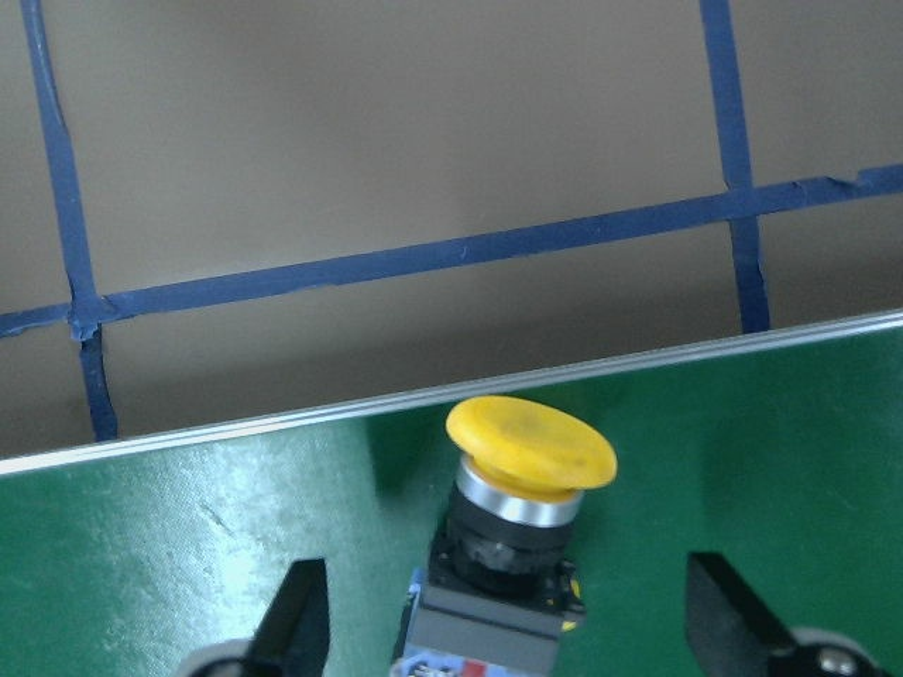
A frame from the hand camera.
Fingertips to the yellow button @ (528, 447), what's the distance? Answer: I'd put it at 3.4 centimeters.
